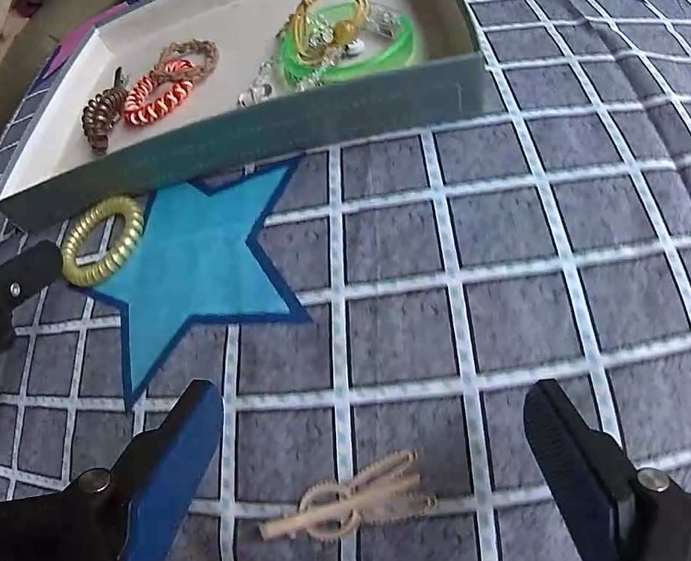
> Find the distance between the point at (7, 467) and the camera. In inches, please. Leave out the unit.
6.9
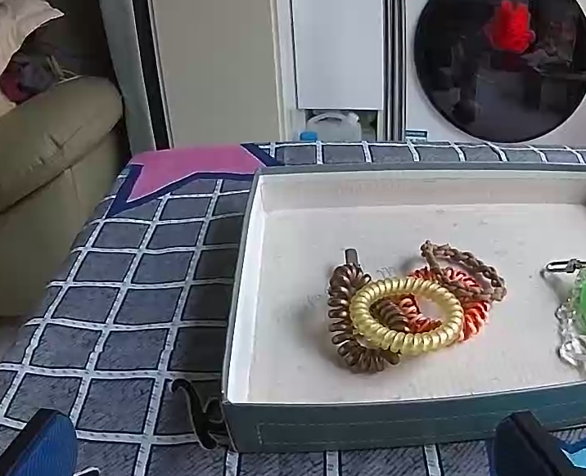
> Find the distance between the point at (507, 266) and the camera. In inches, please. Leave out the unit.
11.9
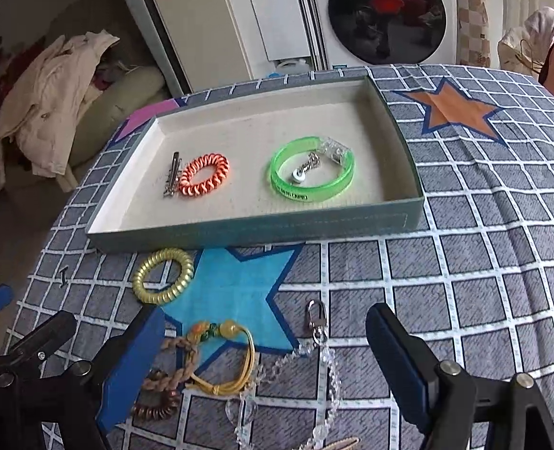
> Find the distance between the point at (328, 375) and the camera. In inches, please. Leave out the unit.
6.2
